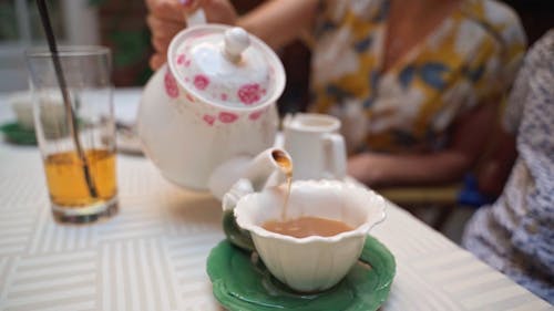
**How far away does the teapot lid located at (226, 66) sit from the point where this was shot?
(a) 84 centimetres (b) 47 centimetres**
b

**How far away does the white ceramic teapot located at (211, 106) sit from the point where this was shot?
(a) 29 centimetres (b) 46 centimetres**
b

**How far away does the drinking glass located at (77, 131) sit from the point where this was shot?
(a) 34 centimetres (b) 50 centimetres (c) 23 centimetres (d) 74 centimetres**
b

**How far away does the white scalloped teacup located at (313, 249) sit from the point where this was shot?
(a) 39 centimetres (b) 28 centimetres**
a

